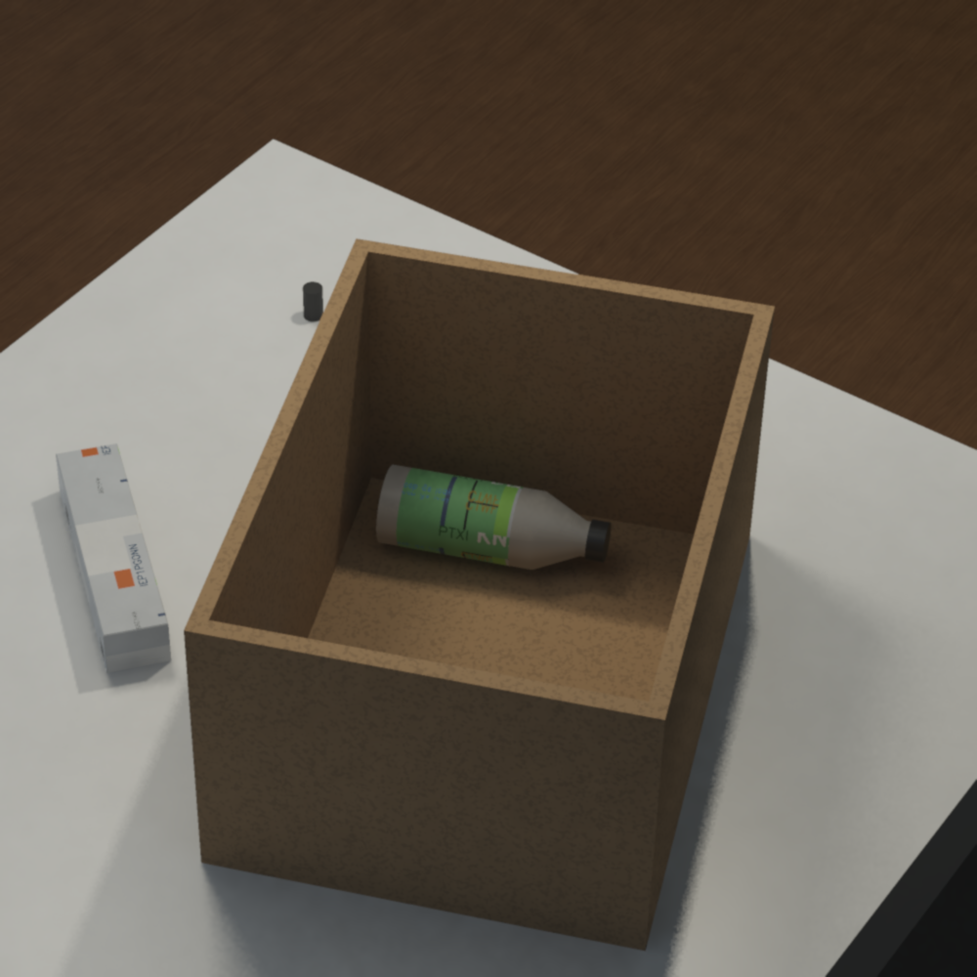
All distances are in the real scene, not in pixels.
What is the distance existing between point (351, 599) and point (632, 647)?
0.207m

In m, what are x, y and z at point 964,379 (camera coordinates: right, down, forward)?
(0.572, -0.131, 3.576)

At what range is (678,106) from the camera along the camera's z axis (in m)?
3.976

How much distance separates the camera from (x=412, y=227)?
2.473 meters

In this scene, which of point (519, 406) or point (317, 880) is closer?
point (317, 880)

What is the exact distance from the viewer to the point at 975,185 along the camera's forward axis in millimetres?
3859

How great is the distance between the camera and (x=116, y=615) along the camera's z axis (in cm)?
208.3

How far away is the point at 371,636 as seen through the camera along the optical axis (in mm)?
2122

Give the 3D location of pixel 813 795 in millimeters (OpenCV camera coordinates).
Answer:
(221, 209, 2023)

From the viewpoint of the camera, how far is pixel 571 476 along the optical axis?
2.194 metres

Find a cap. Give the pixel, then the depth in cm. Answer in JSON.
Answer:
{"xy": [313, 301], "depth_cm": 236.7}

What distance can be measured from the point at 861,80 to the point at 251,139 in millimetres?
829

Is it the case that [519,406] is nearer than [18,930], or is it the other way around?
[18,930]

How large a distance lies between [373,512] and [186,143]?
177.3 cm

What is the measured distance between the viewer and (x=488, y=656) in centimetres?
211.0

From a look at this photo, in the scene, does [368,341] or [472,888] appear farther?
[368,341]

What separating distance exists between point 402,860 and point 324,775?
0.085 m

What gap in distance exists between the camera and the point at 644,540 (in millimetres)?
2199
